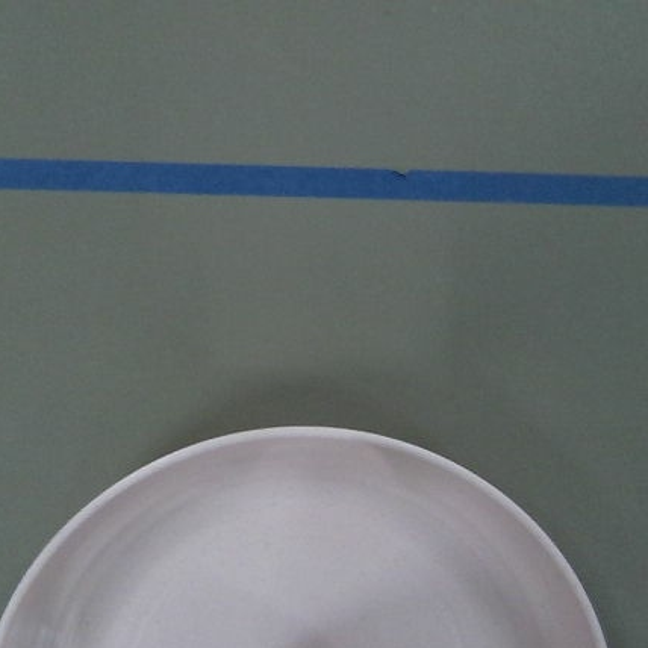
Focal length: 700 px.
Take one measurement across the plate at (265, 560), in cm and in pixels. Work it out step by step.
Physical size ≈ 16.4 cm
Edges: (24, 576), (574, 576)
Size in the image = 574 − 24 = 550 px
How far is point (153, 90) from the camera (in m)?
0.23
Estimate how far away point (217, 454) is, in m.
0.21
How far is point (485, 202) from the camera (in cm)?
23.1
